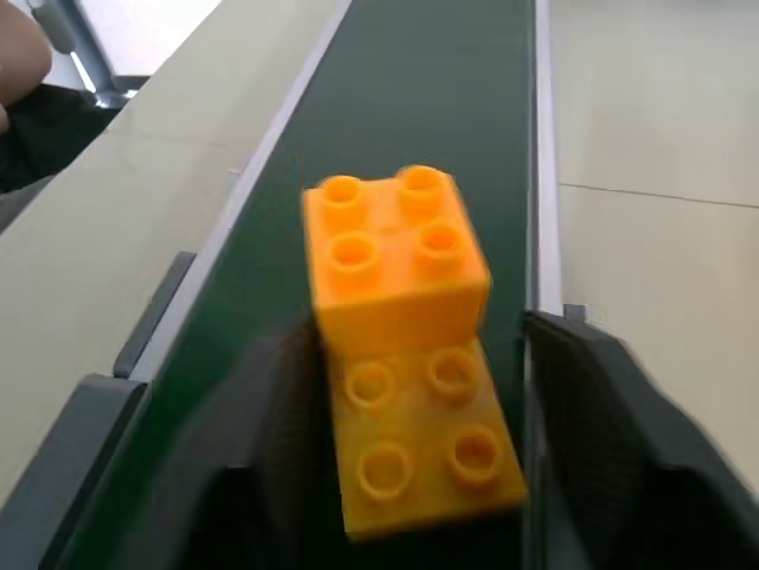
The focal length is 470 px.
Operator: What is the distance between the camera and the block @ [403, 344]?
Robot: Maybe 0.093 m.
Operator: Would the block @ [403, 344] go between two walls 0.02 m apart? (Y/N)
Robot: N
